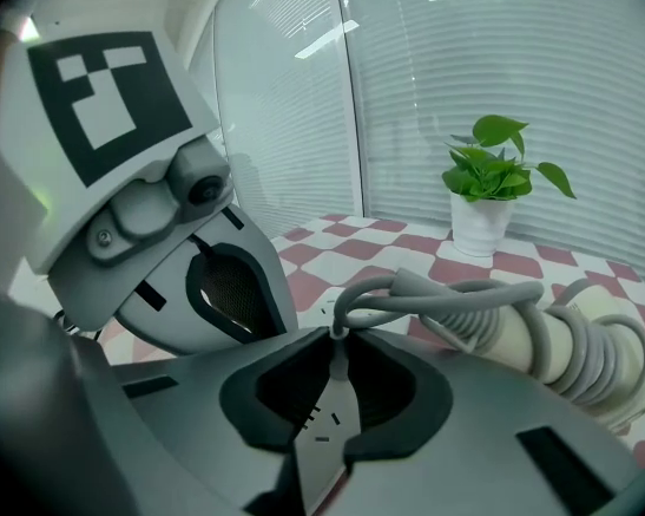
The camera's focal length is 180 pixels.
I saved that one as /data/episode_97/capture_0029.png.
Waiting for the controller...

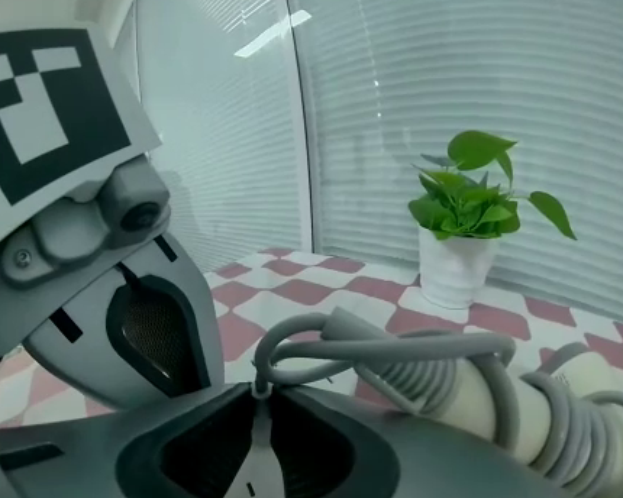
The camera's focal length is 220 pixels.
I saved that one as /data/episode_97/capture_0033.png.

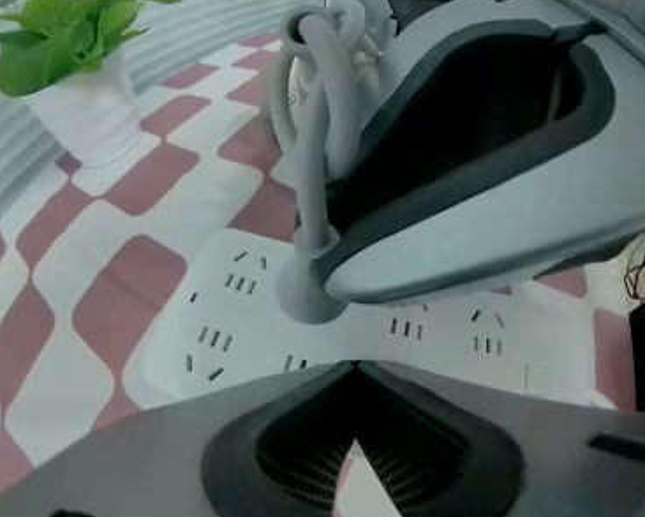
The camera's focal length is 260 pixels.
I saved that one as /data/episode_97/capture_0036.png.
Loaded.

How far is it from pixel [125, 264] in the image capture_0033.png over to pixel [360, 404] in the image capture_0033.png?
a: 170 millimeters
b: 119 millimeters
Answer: b
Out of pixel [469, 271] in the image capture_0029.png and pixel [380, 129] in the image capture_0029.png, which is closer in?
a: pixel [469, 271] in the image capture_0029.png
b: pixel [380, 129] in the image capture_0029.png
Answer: a
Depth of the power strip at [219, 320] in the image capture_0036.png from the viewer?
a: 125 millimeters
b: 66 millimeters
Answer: a
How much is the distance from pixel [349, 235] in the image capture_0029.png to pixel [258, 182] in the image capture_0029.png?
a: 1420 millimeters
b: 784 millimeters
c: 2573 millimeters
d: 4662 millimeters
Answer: b
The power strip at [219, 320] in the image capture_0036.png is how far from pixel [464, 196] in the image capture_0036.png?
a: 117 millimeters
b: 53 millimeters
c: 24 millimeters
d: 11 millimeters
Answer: a
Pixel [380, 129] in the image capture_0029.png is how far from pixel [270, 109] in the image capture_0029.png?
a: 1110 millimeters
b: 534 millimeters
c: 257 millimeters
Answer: b
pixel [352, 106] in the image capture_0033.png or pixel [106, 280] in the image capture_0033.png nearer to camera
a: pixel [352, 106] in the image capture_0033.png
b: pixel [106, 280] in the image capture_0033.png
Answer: b
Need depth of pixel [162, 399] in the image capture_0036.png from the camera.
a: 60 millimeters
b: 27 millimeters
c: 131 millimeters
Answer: c
